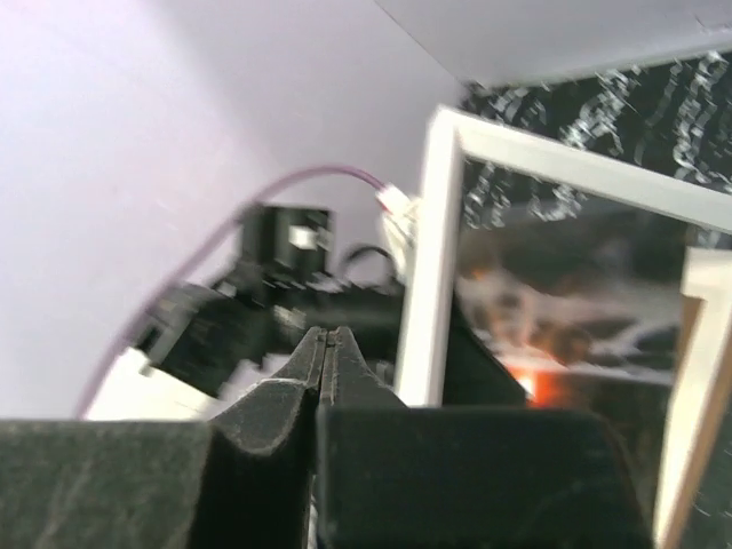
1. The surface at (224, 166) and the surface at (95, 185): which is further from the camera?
The surface at (224, 166), it's more distant.
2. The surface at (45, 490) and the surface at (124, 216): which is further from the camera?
The surface at (124, 216), it's more distant.
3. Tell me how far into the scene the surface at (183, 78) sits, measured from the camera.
Somewhere near 60.3 cm.
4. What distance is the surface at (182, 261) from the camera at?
The camera is 63.2 cm from the surface at (182, 261).
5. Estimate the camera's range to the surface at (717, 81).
54.9 cm from the camera.
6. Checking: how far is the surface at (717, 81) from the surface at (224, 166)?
Close to 58.3 cm.
